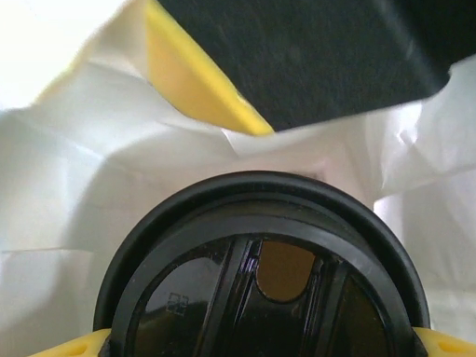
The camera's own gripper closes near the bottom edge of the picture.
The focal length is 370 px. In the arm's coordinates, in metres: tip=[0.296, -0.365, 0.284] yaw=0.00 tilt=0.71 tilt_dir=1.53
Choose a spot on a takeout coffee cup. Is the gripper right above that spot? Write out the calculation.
Takeout coffee cup: pixel (262, 299)
Spot straight below the gripper: (263, 351)
Error right in the image ≈ -0.001 m
Error up in the image ≈ 0.013 m
Image right, in the arm's axes = (cos(yaw), sin(yaw)) = (cos(0.00), sin(0.00)) = (1.000, 0.000)
Image up, in the arm's axes = (-sin(yaw), cos(yaw)) = (0.000, 1.000)
Move = error right × image right + error up × image up = -0.001 × (1.000, 0.000) + 0.013 × (0.000, 1.000) = (-0.001, 0.013) m
Target = tip + move = (0.296, -0.365) + (-0.001, 0.013) = (0.295, -0.352) m
Distance to move = √((-0.001)² + 0.013²) = 0.013 m
Lined up (within 0.02 m)? 0.013 < 0.02, so yes
